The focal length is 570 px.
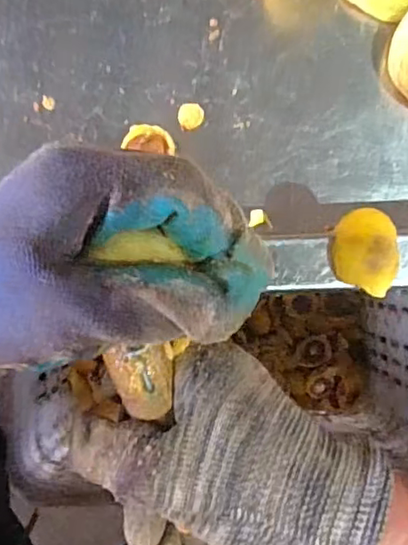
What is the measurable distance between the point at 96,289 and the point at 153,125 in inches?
6.59

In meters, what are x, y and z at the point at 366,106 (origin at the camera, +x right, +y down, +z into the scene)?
(0.091, -0.094, 0.322)

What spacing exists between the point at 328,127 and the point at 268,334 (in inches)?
13.26

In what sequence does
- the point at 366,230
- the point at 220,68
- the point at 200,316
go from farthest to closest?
the point at 220,68
the point at 366,230
the point at 200,316

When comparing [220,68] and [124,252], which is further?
[220,68]

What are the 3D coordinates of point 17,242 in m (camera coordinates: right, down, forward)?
(-0.056, -0.009, 0.171)

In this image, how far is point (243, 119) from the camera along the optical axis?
32.1 cm

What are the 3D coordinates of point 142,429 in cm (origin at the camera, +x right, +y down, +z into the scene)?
(-2.2, 5.7, 20.9)

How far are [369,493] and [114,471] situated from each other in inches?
3.48

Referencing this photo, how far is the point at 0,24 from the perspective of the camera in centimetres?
32.5

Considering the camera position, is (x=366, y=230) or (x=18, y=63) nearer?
(x=366, y=230)

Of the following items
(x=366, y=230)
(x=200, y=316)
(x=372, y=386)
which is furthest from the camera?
(x=372, y=386)

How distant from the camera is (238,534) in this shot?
193 mm

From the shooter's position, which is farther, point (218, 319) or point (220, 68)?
point (220, 68)

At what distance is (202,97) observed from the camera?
1.057 ft

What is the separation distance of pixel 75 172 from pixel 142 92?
0.548 ft

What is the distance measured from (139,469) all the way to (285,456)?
0.167 ft

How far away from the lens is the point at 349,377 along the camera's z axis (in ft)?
2.079

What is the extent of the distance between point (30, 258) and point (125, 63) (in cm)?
19.4

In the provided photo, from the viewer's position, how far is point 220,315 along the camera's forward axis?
0.177 meters

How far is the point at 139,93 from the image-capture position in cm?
32.3

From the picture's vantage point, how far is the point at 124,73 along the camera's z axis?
12.74 inches

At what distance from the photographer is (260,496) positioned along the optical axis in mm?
192
